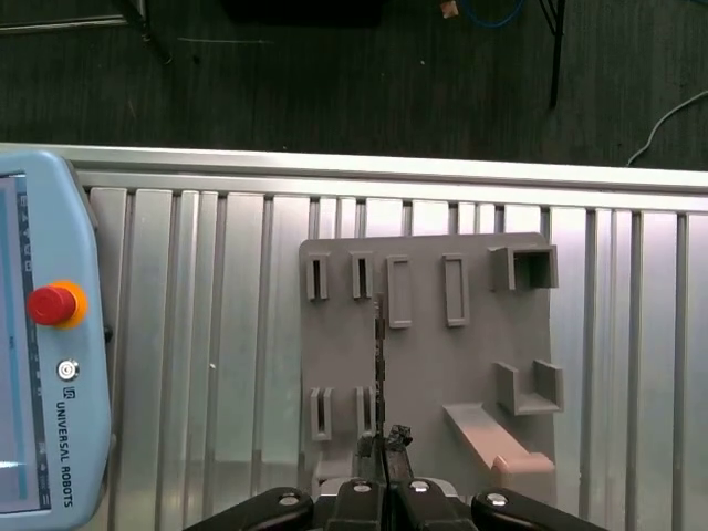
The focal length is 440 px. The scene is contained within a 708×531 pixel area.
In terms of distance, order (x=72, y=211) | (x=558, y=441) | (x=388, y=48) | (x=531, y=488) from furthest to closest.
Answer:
(x=388, y=48), (x=558, y=441), (x=72, y=211), (x=531, y=488)

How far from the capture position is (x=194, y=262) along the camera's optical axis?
1.219ft

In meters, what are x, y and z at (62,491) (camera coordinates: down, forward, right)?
(0.167, 0.329, -0.220)

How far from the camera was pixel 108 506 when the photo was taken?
1.203 feet

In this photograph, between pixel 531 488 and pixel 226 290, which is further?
pixel 226 290

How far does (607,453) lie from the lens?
1.209 ft

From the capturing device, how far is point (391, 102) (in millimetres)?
1171

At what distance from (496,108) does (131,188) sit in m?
1.048

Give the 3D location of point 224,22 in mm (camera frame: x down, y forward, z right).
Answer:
(-682, 1189, -352)

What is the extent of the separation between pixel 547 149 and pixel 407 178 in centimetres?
95.2

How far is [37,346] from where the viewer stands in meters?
0.335

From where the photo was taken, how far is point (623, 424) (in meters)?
0.369

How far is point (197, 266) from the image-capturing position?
37.1 centimetres

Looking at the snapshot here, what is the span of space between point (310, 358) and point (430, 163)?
0.194 metres

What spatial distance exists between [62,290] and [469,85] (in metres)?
1.127

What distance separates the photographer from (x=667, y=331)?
1.219ft
